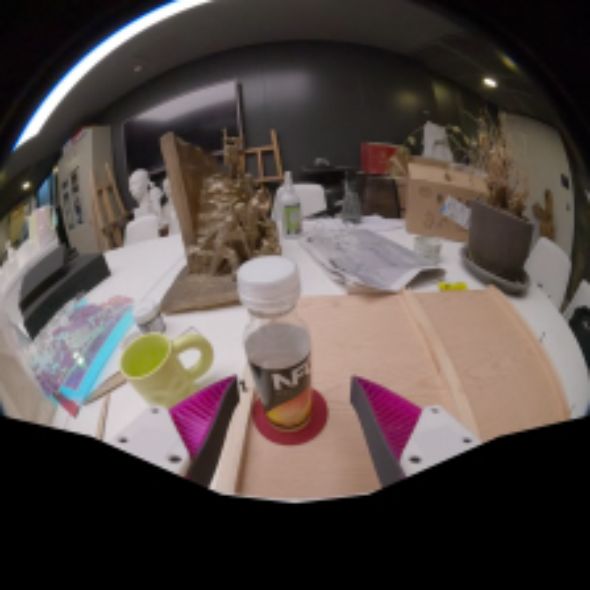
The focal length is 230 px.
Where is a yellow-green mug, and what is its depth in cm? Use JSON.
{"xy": [140, 356], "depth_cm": 24.7}
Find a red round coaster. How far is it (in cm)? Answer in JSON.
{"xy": [317, 420], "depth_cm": 23.9}
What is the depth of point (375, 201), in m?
1.936
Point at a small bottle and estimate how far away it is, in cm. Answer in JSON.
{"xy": [277, 343], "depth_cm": 14.9}
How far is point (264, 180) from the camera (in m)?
2.112
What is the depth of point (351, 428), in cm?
22.6
